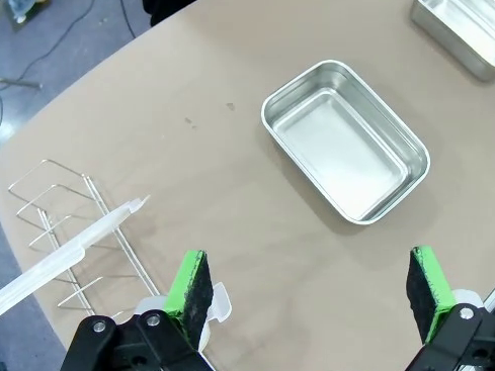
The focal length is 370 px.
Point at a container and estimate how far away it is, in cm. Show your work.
Pixel: (352, 147)
Edges: (306, 174), (385, 104)
Size in pixels = √((385 − 306)² + (174 − 104)²) = 106 px
Physical size ≈ 12.8 cm
Distance from the camera = focal length × physical size ÷ size in pixels = 370 × 12.8 ÷ 106 = 44.7 cm
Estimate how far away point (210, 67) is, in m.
0.488
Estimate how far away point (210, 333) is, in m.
0.377
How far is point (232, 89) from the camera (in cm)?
47.8
